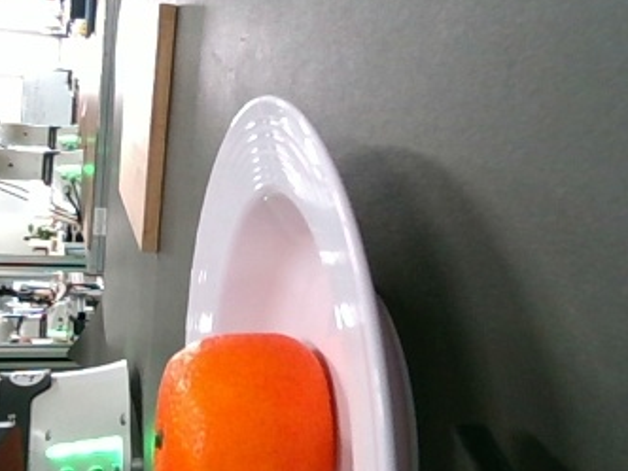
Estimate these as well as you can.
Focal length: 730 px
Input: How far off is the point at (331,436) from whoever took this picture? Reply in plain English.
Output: 23.4 centimeters or so.
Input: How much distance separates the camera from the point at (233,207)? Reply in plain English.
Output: 29.0 centimeters or so.
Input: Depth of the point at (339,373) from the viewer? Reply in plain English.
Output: Around 23.6 centimeters.
